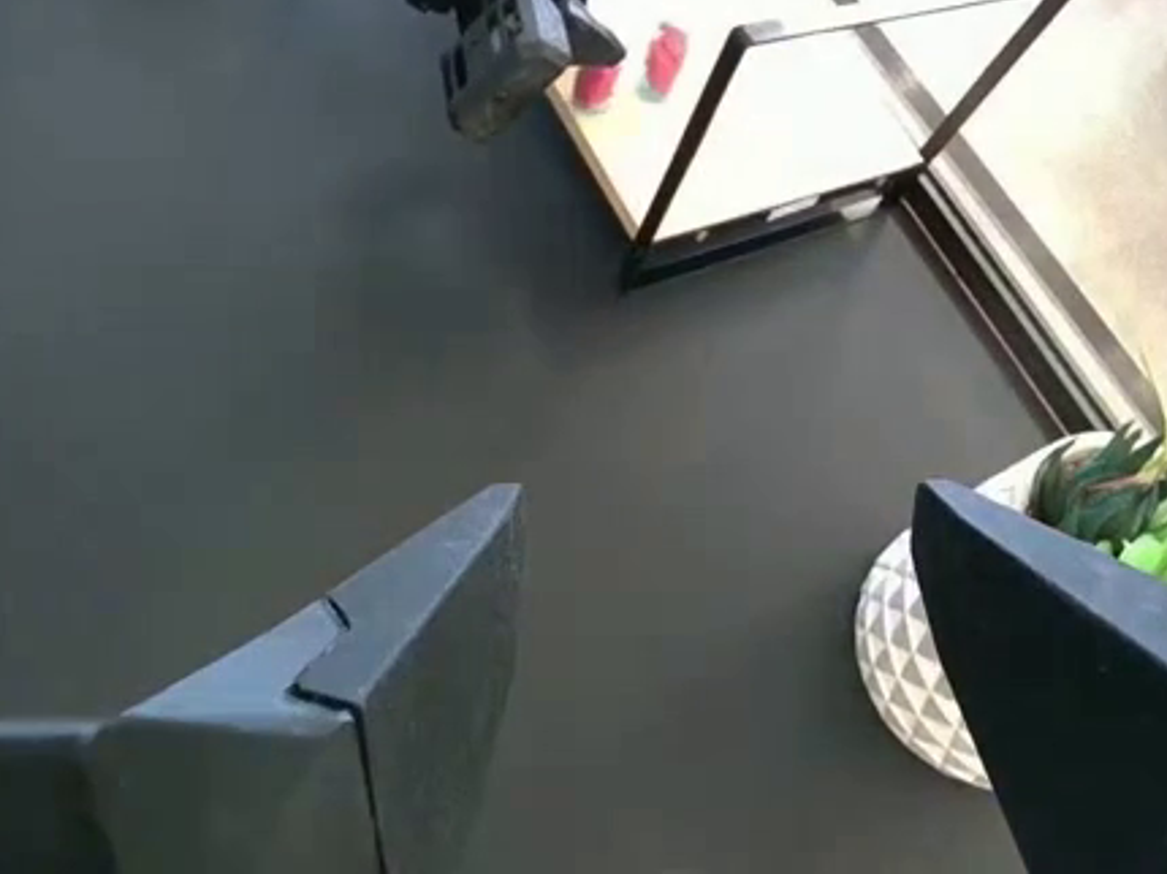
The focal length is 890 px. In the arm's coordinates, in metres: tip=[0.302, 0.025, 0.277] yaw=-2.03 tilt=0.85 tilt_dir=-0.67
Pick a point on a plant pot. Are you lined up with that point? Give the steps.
Plant pot: pixel (907, 682)
Going straight down, the gripper lands at: (522, 743)
Error right in the image ≈ 0.162 m
Error up in the image ≈ 0.025 m
Image right, in the arm's axes = (cos(yaw), sin(yaw)) = (cos(-2.03), sin(-2.03)) = (-0.443, -0.896)
Image up, in the arm's axes = (-sin(yaw), cos(yaw)) = (0.896, -0.443)
Move = error right × image right + error up × image up = 0.162 × (-0.443, -0.896) + 0.025 × (0.896, -0.443) = (-0.049, -0.156) m
Goal = tip + move = (0.302, 0.025) + (-0.049, -0.156) = (0.253, -0.131) m
Distance to move = √((-0.049)² + (-0.156)²) = 0.164 m
Lined up (within 0.02 m)? 0.164 ≥ 0.02, so no
